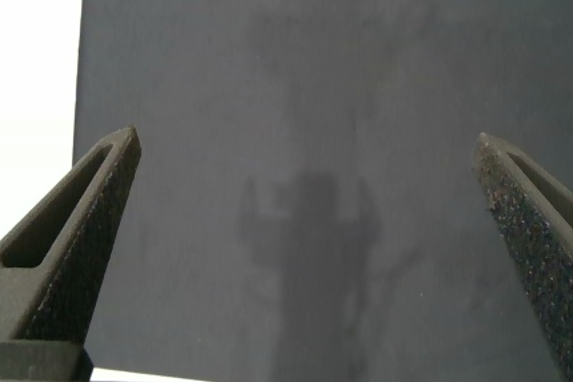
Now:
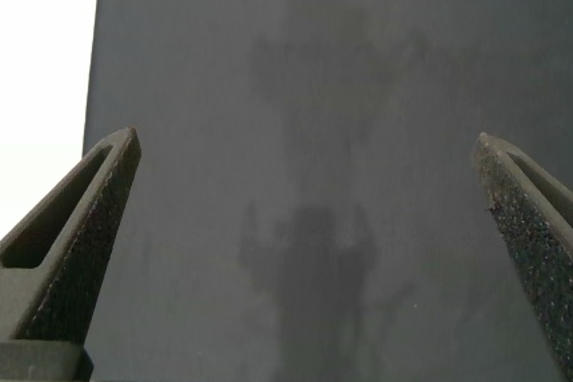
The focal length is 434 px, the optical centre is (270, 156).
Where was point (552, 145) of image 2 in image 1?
[570, 130]
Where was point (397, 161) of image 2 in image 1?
[405, 146]
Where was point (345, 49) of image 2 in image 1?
[352, 25]
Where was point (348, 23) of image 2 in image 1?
out of view
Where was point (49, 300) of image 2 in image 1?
on the gripper
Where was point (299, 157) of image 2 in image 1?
[301, 141]
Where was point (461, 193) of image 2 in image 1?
[472, 180]
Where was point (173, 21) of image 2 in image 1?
out of view
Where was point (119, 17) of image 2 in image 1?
out of view
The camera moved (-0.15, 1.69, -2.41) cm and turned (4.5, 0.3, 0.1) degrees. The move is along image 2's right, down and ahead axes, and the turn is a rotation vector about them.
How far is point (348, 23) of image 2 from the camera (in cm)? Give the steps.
In image 1: out of view, so can't triangulate
Depth ≈ 46.3 cm
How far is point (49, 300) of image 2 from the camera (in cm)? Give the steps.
In image 1: it moves with the camera, so can't triangulate
Depth ≈ 7.3 cm
